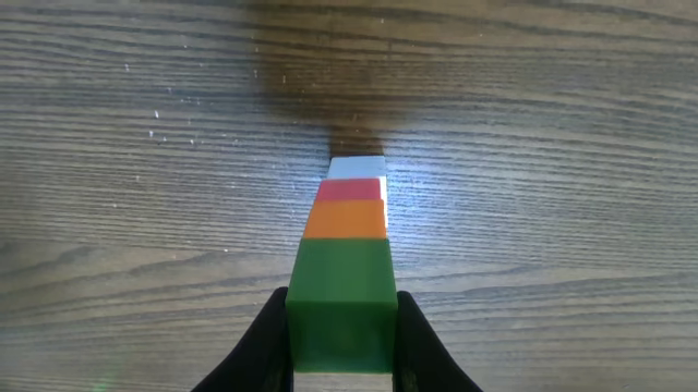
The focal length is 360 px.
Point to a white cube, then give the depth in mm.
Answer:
[359, 167], 163 mm

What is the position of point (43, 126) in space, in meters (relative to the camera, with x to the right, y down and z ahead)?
(-0.152, -0.037, 0.177)

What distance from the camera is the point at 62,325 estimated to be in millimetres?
239

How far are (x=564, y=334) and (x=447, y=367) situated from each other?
201 millimetres

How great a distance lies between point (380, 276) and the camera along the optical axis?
93 millimetres

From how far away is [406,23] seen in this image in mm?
148

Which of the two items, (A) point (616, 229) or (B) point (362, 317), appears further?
(A) point (616, 229)

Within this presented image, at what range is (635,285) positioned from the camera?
0.660 feet

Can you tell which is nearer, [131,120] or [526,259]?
[131,120]

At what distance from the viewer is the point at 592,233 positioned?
0.616 ft

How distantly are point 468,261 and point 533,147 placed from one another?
0.07 m

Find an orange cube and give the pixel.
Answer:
[346,219]

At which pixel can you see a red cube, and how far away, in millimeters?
[351,190], 136 millimeters

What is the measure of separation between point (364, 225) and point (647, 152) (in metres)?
0.15

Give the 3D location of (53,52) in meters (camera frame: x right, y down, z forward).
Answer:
(-0.133, -0.067, 0.161)

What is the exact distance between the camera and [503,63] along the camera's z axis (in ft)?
0.50

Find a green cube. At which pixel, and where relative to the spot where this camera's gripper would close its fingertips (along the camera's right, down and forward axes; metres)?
(340, 273), offset (-0.002, -0.011, -0.006)

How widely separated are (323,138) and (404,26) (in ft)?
0.20

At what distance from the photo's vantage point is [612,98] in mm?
157

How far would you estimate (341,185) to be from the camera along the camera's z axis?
0.14 m
